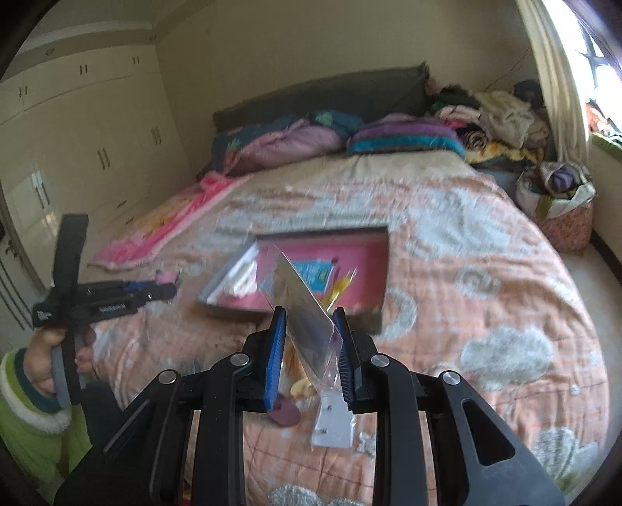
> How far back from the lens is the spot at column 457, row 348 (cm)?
23.1 centimeters
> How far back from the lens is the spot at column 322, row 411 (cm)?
21.3 centimeters
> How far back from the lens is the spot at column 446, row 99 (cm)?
124.4 centimeters
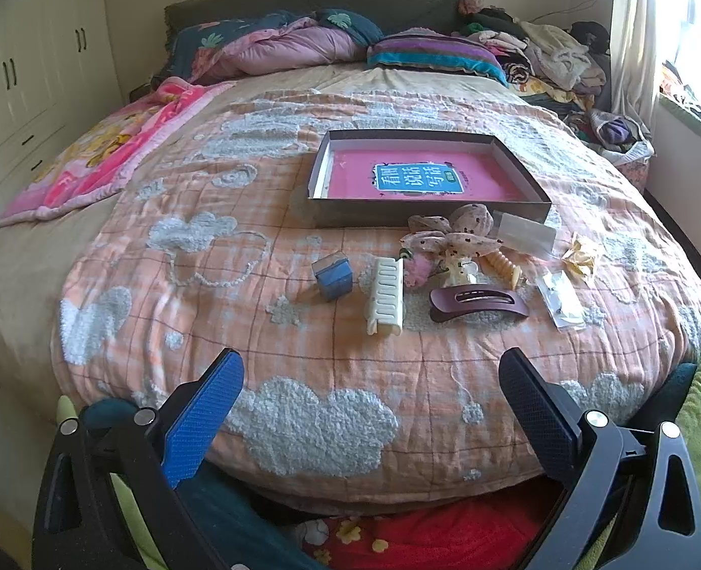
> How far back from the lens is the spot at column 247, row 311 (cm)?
28.9 centimeters
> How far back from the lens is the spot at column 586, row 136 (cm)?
111.8 centimeters
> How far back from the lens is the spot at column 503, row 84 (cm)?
105.4 centimeters
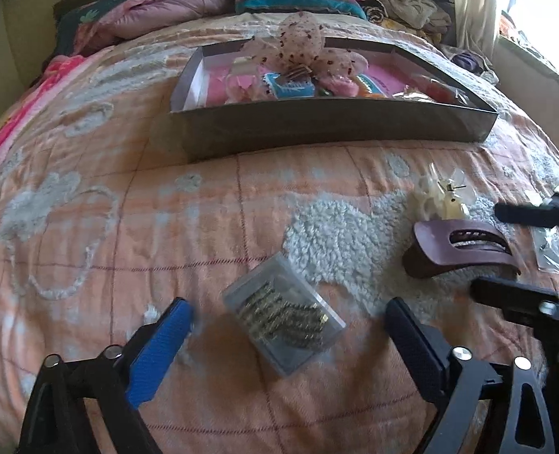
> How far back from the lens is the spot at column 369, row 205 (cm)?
14.2 centimeters
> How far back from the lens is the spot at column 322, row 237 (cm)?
12.8 centimeters
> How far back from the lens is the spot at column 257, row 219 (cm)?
13.3 centimeters
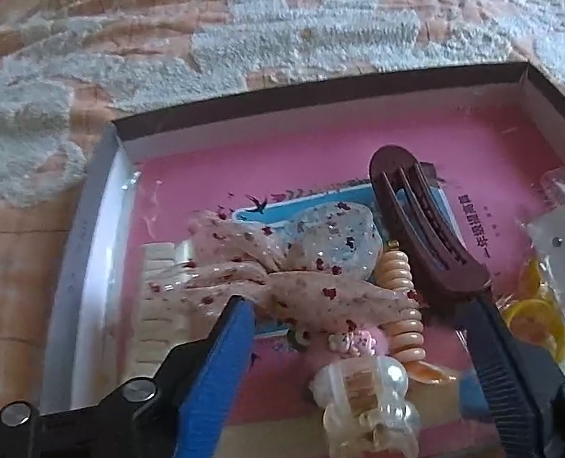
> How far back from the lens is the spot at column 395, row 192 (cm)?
23.8 centimeters
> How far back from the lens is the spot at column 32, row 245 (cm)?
26.2 centimeters
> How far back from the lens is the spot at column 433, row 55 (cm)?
34.9 centimeters
